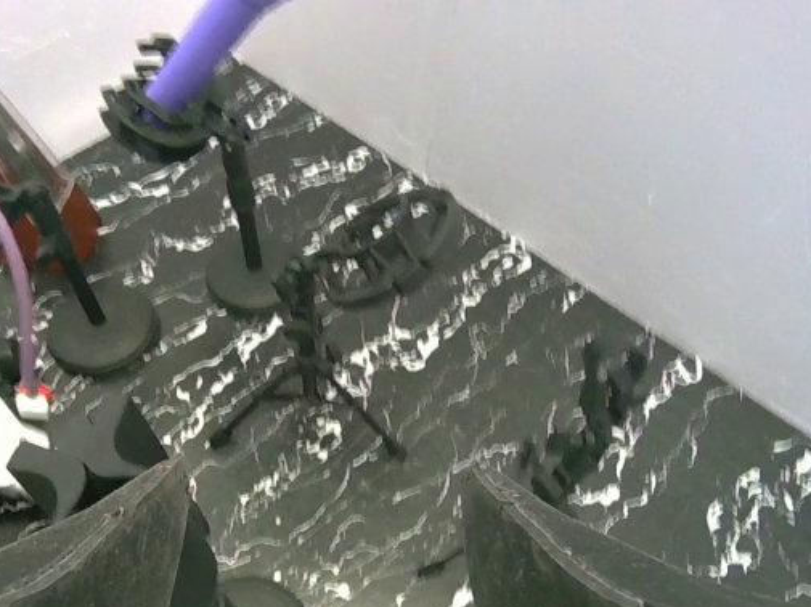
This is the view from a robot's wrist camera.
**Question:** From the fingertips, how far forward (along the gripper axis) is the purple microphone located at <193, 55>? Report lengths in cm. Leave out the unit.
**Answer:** 41.9

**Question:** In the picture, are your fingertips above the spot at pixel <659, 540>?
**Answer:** yes

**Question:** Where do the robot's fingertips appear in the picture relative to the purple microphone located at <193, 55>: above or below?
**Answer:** below

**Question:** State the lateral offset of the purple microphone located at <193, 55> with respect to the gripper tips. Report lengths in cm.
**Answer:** left 10.2

